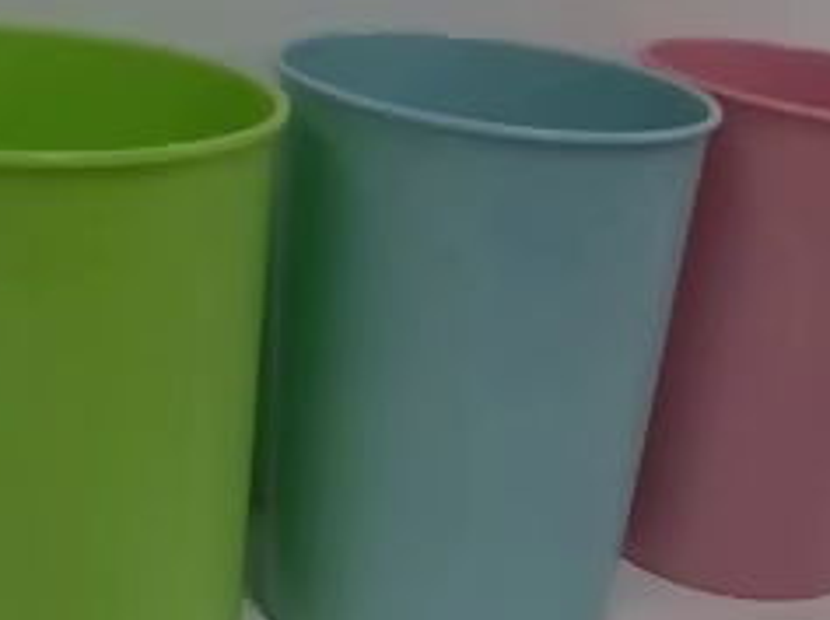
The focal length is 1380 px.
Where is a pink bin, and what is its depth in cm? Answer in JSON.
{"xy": [824, 246], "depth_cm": 55.9}
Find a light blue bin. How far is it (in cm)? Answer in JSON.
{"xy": [471, 310], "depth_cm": 46.2}
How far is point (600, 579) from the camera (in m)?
0.557
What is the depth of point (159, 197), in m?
0.368
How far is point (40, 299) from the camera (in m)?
0.363
